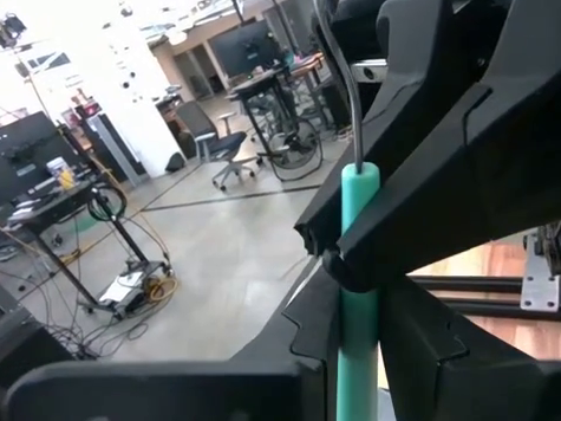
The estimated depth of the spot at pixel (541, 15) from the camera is 0.07 meters.
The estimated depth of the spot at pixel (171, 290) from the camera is 3.01 meters.
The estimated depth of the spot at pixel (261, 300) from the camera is 2.38 meters.
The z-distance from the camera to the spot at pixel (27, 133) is 2.64 meters.
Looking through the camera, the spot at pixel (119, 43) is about 5.37 meters away.
